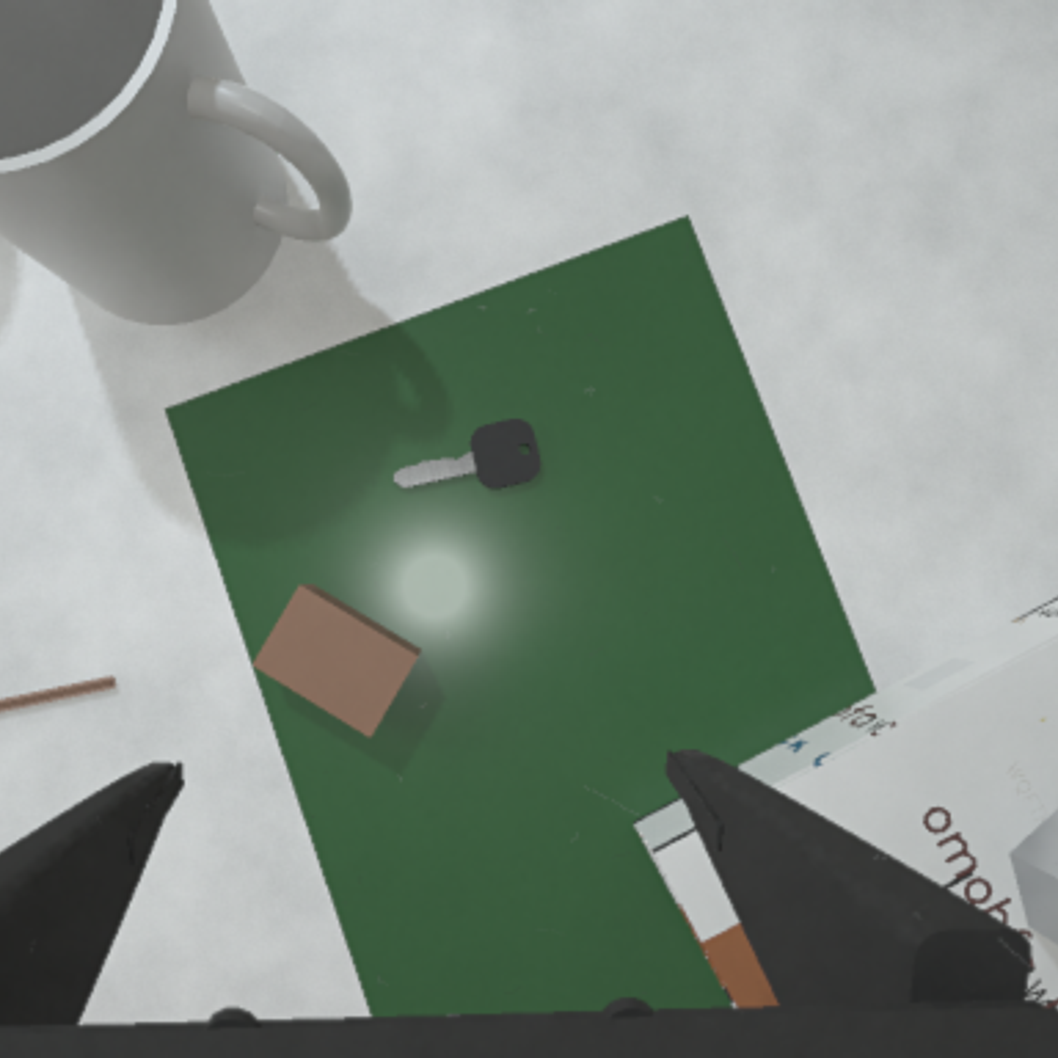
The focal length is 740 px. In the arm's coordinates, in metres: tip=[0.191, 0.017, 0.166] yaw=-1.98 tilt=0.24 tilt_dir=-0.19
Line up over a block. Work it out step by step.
Block: at (337, 657)
Spot straight below the gripper: (442, 670)
Error right in the picture ≈ -0.034 m
Error up in the picture ≈ 0.007 m
Picture right, in the arm's axes = (cos(yaw), sin(yaw)) = (cos(-1.98), sin(-1.98)) = (-0.398, -0.917)
Picture up, in the arm's axes = (-sin(yaw), cos(yaw)) = (0.917, -0.398)
Move = error right * picture right + error up * picture up = -0.034 * (-0.398, -0.917) + 0.007 * (0.917, -0.398) = (0.020, 0.028) m
Target = tip + move = (0.191, 0.017) + (0.020, 0.028) = (0.211, 0.045) m
Length of the move = sqrt(0.020^2 + 0.028^2) = 0.034 m
Lined up before the move (within 0.02 m)? 0.034 >= 0.02, so no
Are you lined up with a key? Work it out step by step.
Key: at (483, 458)
Spot straight below the gripper: (442, 670)
Error right in the picture ≈ 0.016 m
Error up in the picture ≈ 0.074 m
Picture right, in the arm's axes = (cos(yaw), sin(yaw)) = (cos(-1.98), sin(-1.98)) = (-0.398, -0.917)
Picture up, in the arm's axes = (-sin(yaw), cos(yaw)) = (0.917, -0.398)
Move = error right * picture right + error up * picture up = 0.016 * (-0.398, -0.917) + 0.074 * (0.917, -0.398) = (0.061, -0.044) m
Target = tip + move = (0.191, 0.017) + (0.061, -0.044) = (0.252, -0.027) m
Length of the move = sqrt(0.061^2 + (-0.044)^2) = 0.075 m
Lined up (within 0.02 m)? 0.075 >= 0.02, so no
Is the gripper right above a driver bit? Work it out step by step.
Driver bit: at (23, 701)
Spot straight below the gripper: (442, 670)
Error right in the picture ≈ -0.150 m
Error up in the picture ≈ -0.008 m
Picture right, in the arm's axes = (cos(yaw), sin(yaw)) = (cos(-1.98), sin(-1.98)) = (-0.398, -0.917)
Picture up, in the arm's axes = (-sin(yaw), cos(yaw)) = (0.917, -0.398)
Move = error right * picture right + error up * picture up = -0.150 * (-0.398, -0.917) + (-0.008) * (0.917, -0.398) = (0.052, 0.141) m
Target = tip + move = (0.191, 0.017) + (0.052, 0.141) = (0.243, 0.158) m
Length of the move = sqrt(0.052^2 + 0.141^2) = 0.150 m
Lined up (within 0.02 m)? 0.150 >= 0.02, so no
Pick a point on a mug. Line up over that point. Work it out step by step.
Mug: at (108, 188)
Spot straight below the gripper: (442, 670)
Error right in the picture ≈ -0.078 m
Error up in the picture ≈ 0.133 m
Picture right, in the arm's axes = (cos(yaw), sin(yaw)) = (cos(-1.98), sin(-1.98)) = (-0.398, -0.917)
Picture up, in the arm's axes = (-sin(yaw), cos(yaw)) = (0.917, -0.398)
Move = error right * picture right + error up * picture up = -0.078 * (-0.398, -0.917) + 0.133 * (0.917, -0.398) = (0.153, 0.019) m
Target = tip + move = (0.191, 0.017) + (0.153, 0.019) = (0.344, 0.036) m
Length of the move = sqrt(0.153^2 + 0.019^2) = 0.154 m
Lined up before the move (within 0.02 m)? 0.154 >= 0.02, so no
